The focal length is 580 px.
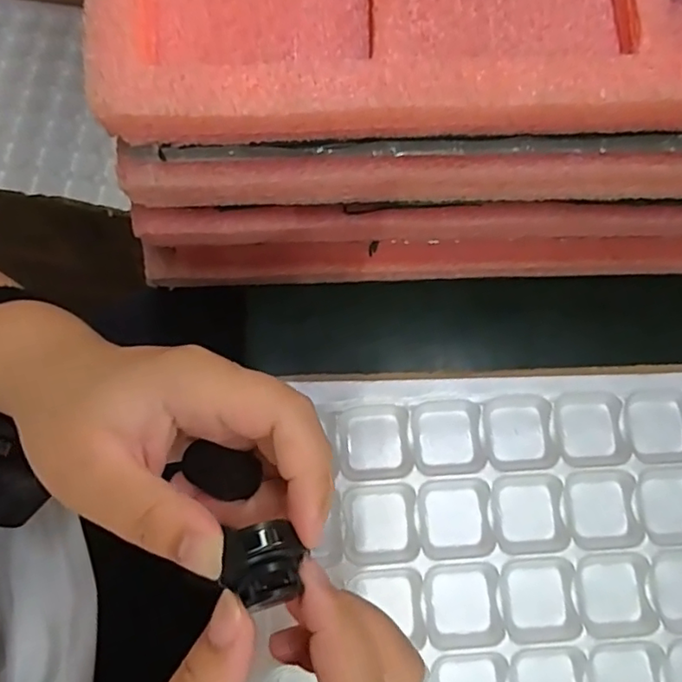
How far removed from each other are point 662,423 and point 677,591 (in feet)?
0.313

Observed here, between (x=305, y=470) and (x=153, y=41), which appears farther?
(x=153, y=41)

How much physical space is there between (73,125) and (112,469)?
818 mm

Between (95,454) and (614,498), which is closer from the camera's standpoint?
(95,454)

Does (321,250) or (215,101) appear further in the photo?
(321,250)

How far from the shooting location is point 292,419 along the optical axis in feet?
0.601

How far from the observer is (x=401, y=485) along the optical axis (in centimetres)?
32.4

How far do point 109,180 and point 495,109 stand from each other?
74.4 centimetres

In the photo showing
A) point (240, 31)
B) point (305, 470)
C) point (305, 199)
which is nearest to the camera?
point (305, 470)

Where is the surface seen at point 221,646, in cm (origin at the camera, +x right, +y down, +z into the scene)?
(-3.4, 9.0, 16.9)

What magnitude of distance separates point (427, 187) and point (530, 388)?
0.152 meters

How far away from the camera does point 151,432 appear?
0.193 m

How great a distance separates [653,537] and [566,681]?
0.092m

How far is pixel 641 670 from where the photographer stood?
0.302m

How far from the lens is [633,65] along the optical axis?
0.203 meters

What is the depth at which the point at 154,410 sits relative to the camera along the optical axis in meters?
0.191

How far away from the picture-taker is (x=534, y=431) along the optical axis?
33.9cm

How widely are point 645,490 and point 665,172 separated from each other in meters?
0.187

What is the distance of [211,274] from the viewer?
352 mm

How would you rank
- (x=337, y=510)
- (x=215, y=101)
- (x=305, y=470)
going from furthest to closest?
1. (x=337, y=510)
2. (x=215, y=101)
3. (x=305, y=470)

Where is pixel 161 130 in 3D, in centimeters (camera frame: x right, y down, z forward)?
(-6.4, -7.6, 21.4)

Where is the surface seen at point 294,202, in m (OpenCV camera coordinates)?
(-0.020, -0.061, 0.257)

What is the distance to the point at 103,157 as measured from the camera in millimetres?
823
